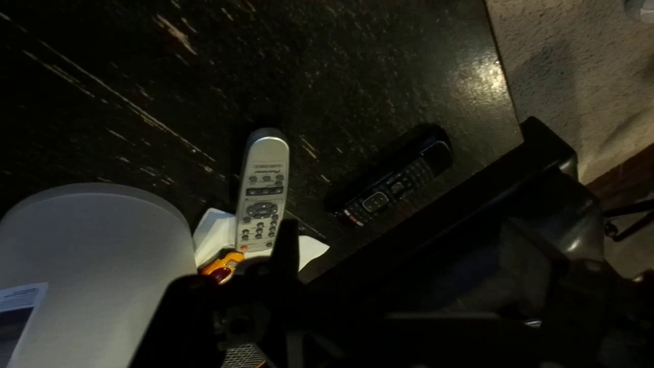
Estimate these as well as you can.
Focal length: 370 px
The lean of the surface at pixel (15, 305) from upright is 8 degrees.
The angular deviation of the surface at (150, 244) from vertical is 0 degrees.
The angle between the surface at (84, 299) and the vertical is 7 degrees.
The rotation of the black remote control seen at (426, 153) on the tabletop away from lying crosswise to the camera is 35 degrees.
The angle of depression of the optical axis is 42 degrees.
